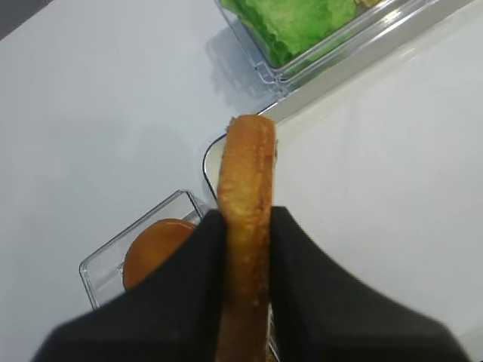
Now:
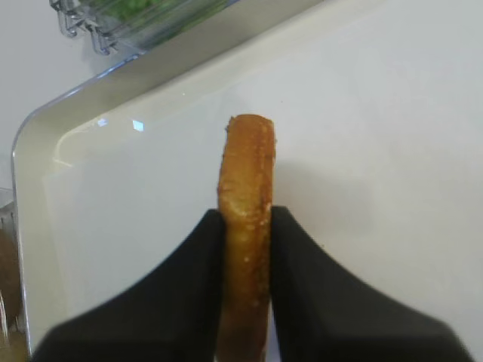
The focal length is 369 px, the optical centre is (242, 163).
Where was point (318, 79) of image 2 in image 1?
[414, 85]
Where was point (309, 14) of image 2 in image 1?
[396, 50]
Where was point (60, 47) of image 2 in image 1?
[204, 100]
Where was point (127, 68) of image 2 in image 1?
[283, 100]
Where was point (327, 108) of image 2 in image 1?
[425, 100]
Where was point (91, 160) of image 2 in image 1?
hidden
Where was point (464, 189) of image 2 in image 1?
out of view
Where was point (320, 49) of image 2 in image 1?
[409, 68]
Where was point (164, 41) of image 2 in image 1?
[309, 79]
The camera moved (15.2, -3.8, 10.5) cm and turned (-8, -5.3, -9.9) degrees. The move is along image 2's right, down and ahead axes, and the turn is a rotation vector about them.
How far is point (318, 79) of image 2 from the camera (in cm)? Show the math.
Same point in image 1: (414, 85)
Lens distortion: small
With the camera's turn undone = (414, 85) rotated by (8, 5.3, 9.9) degrees = (481, 61)
Shift in x = 481 − 318 = 163 px
Pixels from centre = 481 − 242 = 239 px
Depth = (focal length × move right − pixels from centre × move ahead) / shift = (369 × 15.2 − 239 × 10.5) / 163 = (5608.8 − 2509.5) / 163 = 3099.3 / 163 = 19.0 cm
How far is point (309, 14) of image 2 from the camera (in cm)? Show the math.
Same point in image 1: (396, 50)
Lens distortion: small
With the camera's turn undone = (396, 50) rotated by (8, 5.3, 9.9) degrees = (471, 19)
Shift in x = 471 − 309 = 162 px
Pixels from centre = 471 − 242 = 229 px
Depth = (focal length × move right − pixels from centre × move ahead) / shift = (369 × 15.2 − 229 × 10.5) / 162 = (5608.8 − 2404.5) / 162 = 3204.3 / 162 = 19.8 cm
